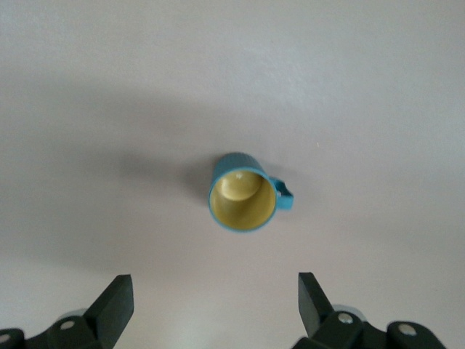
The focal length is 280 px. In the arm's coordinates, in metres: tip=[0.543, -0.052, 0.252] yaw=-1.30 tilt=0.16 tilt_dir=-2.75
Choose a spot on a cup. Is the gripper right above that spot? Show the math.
Cup: at (245, 198)
Spot straight below the gripper: (221, 169)
Gap right in the picture ≈ 0.035 m
Gap up in the picture ≈ -0.041 m
Picture right, in the arm's axes = (cos(yaw), sin(yaw)) = (cos(-1.30), sin(-1.30)) = (0.267, -0.964)
Picture up, in the arm's axes = (-sin(yaw), cos(yaw)) = (0.964, 0.267)
Move = gap right × picture right + gap up × picture up = 0.035 × (0.267, -0.964) + (-0.041) × (0.964, 0.267) = (-0.030, -0.045) m
New position = tip + move = (0.543, -0.052) + (-0.030, -0.045) = (0.513, -0.097) m
Length of the move = √((-0.030)² + (-0.045)²) = 0.054 m
Lined up (within 0.02 m)? 0.054 ≥ 0.02, so no
